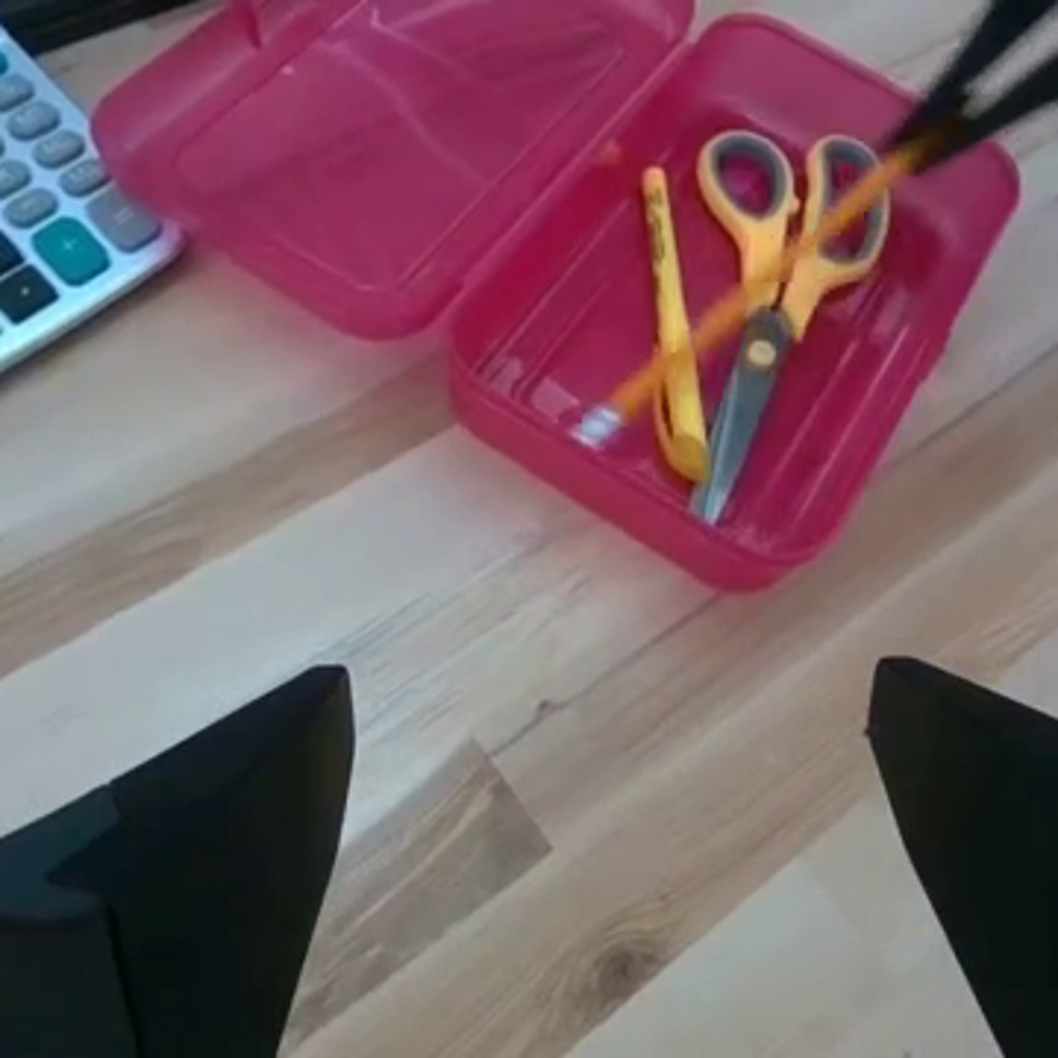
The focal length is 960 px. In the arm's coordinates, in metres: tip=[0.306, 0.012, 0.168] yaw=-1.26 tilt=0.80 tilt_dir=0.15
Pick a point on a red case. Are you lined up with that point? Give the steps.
Red case: pixel (398, 148)
Spot straight below the gripper: (455, 870)
Gap right in the picture ≈ -0.032 m
Gap up in the picture ≈ 0.260 m
Picture right, in the arm's axes = (cos(yaw), sin(yaw)) = (cos(-1.26), sin(-1.26)) = (0.306, -0.952)
Picture up, in the arm's axes = (-sin(yaw), cos(yaw)) = (0.952, 0.306)
Move = gap right × picture right + gap up × picture up = -0.032 × (0.306, -0.952) + 0.260 × (0.952, 0.306) = (0.238, 0.110) m
Goal = tip + move = (0.306, 0.012) + (0.238, 0.110) = (0.544, 0.122) m
Distance to move = √(0.238² + 0.110²) = 0.262 m
Lined up (within 0.02 m)? 0.262 ≥ 0.02, so no
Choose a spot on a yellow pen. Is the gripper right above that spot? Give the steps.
Yellow pen: pixel (677, 407)
Spot straight below the gripper: (455, 870)
Gap right in the picture ≈ 0.069 m
Gap up in the picture ≈ 0.148 m
Picture right, in the arm's axes = (cos(yaw), sin(yaw)) = (cos(-1.26), sin(-1.26)) = (0.306, -0.952)
Picture up, in the arm's axes = (-sin(yaw), cos(yaw)) = (0.952, 0.306)
Move = gap right × picture right + gap up × picture up = 0.069 × (0.306, -0.952) + 0.148 × (0.952, 0.306) = (0.162, -0.020) m
Goal = tip + move = (0.306, 0.012) + (0.162, -0.020) = (0.468, -0.008) m
Distance to move = √(0.162² + (-0.020)²) = 0.163 m
Lined up (within 0.02 m)? 0.163 ≥ 0.02, so no
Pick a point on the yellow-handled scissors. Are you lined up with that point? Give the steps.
Yellow-handled scissors: pixel (841, 160)
Spot straight below the gripper: (455, 870)
Gap right in the picture ≈ 0.143 m
Gap up in the picture ≈ 0.269 m
Picture right, in the arm's axes = (cos(yaw), sin(yaw)) = (cos(-1.26), sin(-1.26)) = (0.306, -0.952)
Picture up, in the arm's axes = (-sin(yaw), cos(yaw)) = (0.952, 0.306)
Move = gap right × picture right + gap up × picture up = 0.143 × (0.306, -0.952) + 0.269 × (0.952, 0.306) = (0.300, -0.054) m
Goal = tip + move = (0.306, 0.012) + (0.300, -0.054) = (0.606, -0.042) m
Distance to move = √(0.300² + (-0.054)²) = 0.305 m
Lined up (within 0.02 m)? 0.305 ≥ 0.02, so no
